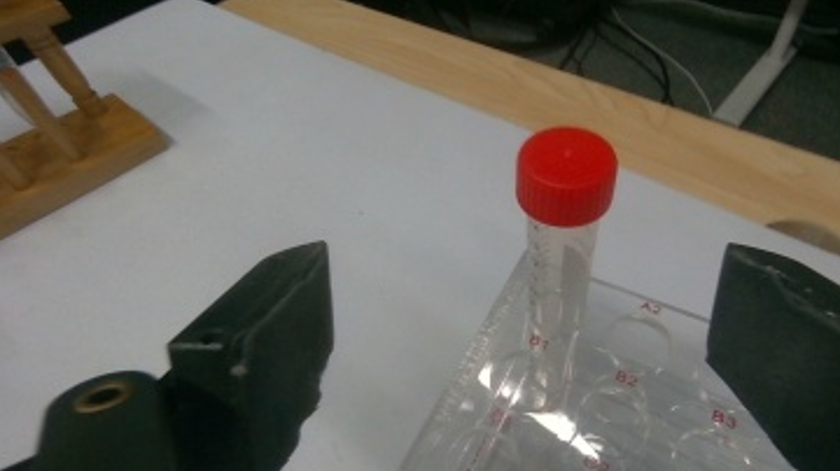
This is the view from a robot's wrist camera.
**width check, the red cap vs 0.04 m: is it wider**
Nope

